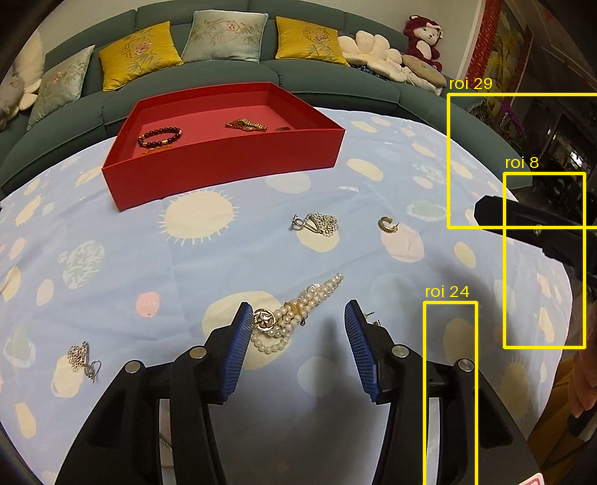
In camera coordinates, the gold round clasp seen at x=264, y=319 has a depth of 0.13 metres.
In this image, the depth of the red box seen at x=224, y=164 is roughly 0.19 metres.
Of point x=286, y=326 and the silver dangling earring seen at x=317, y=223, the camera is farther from the silver dangling earring seen at x=317, y=223.
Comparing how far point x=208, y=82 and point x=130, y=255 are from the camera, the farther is point x=208, y=82.
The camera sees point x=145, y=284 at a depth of 0.13 metres.
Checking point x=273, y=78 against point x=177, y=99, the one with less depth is point x=177, y=99.
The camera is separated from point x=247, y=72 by 0.69 metres.
